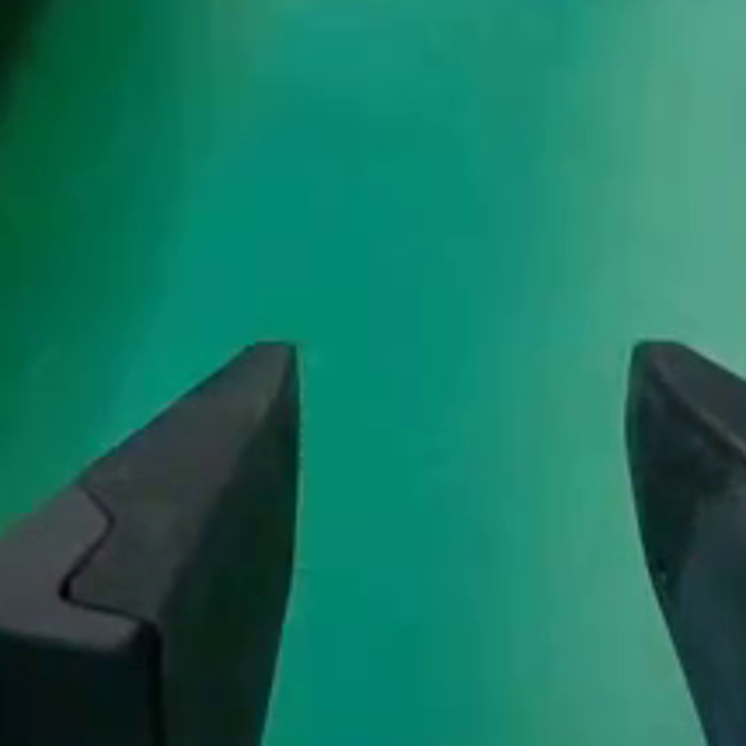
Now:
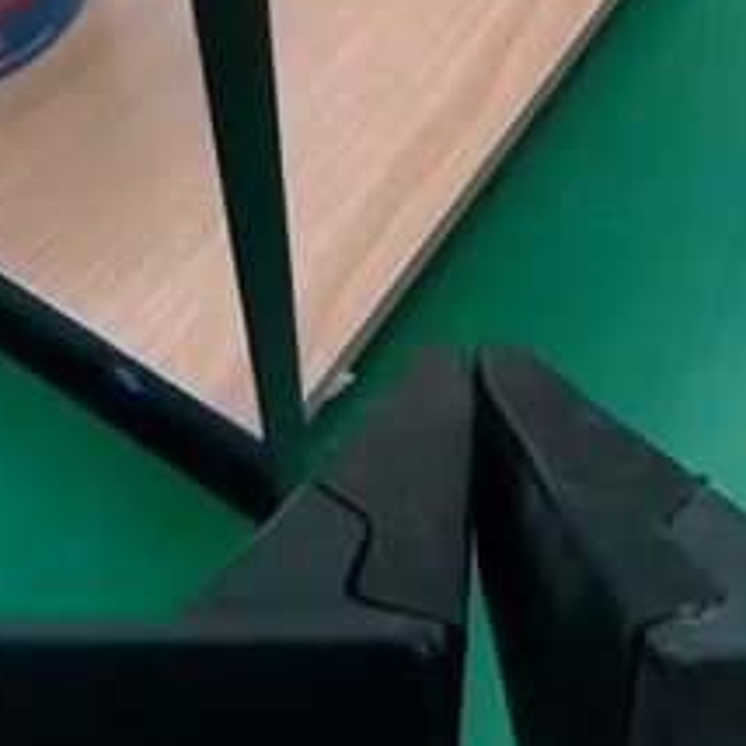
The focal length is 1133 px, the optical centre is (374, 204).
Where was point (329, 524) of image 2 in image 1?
on the gripper
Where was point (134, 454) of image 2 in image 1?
out of view
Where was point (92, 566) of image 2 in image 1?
out of view
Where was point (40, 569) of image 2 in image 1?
out of view
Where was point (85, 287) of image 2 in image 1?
out of view
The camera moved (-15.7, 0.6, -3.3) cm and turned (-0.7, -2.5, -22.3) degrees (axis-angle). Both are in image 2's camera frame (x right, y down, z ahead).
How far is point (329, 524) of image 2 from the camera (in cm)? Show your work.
In image 1: it moves with the camera, so can't triangulate
Estimated depth ≈ 6.8 cm
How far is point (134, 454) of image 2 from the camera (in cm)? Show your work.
In image 1: out of view, so can't triangulate
Estimated depth ≈ 26.2 cm
